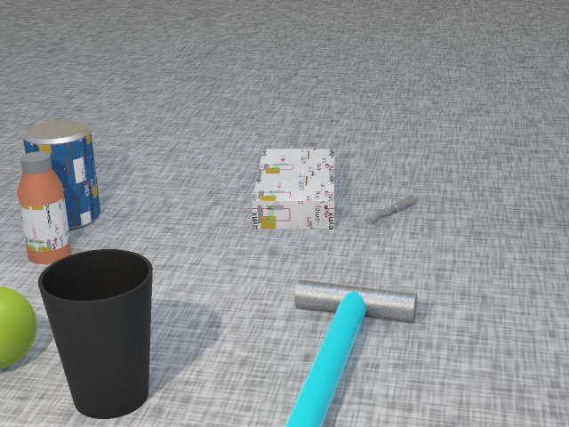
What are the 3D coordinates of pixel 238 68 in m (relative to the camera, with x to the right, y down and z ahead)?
(-0.085, -0.267, 1.610)

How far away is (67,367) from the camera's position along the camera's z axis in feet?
2.170

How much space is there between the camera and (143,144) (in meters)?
1.246

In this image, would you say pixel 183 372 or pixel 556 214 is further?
pixel 556 214

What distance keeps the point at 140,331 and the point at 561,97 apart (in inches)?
38.30

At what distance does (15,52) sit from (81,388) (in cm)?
126.1

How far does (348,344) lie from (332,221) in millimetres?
264

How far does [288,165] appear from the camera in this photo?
106.0 centimetres

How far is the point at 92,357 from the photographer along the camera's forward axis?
2.109 feet

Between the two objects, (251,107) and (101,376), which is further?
(251,107)

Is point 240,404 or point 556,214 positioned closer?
point 240,404

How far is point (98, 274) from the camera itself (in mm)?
697

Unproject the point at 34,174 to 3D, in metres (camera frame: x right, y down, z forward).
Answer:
(-0.253, -0.039, 0.882)

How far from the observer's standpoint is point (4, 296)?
723mm

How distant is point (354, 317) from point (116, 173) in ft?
1.633

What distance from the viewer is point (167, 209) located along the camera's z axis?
1.036 m

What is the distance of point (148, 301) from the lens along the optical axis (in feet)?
2.146
